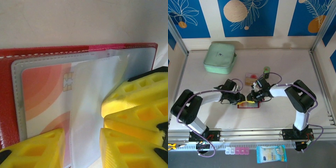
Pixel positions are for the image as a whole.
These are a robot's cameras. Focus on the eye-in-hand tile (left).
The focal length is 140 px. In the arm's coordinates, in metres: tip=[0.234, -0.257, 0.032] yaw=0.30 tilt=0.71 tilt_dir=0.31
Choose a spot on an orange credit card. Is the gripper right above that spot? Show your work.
Orange credit card: pixel (43, 89)
Where the gripper would land: (73, 127)
Gap right in the image ~ -0.019 m
Gap up in the image ~ 0.037 m
Image right, in the arm's axes = (cos(yaw), sin(yaw)) = (cos(0.30), sin(0.30)) = (0.955, 0.296)
Image up, in the arm's axes = (-sin(yaw), cos(yaw)) = (-0.296, 0.955)
Move = gap right * image right + gap up * image up = -0.019 * (0.955, 0.296) + 0.037 * (-0.296, 0.955) = (-0.029, 0.030) m
Target = tip + move = (0.234, -0.257) + (-0.029, 0.030) = (0.205, -0.227) m
Distance to move = sqrt((-0.029)**2 + 0.030**2) = 0.042 m
Lined up (within 0.02 m)? 0.042 >= 0.02, so no
